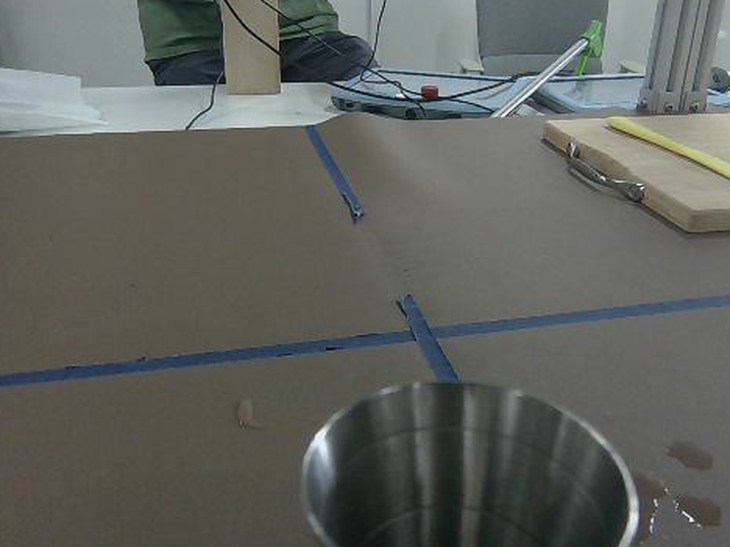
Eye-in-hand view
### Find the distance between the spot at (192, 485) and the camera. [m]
0.268 m

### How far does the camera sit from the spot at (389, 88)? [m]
1.188 m

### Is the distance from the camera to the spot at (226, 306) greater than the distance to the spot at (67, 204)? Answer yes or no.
no

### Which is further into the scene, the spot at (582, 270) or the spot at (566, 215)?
the spot at (566, 215)

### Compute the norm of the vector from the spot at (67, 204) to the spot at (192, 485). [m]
0.312 m

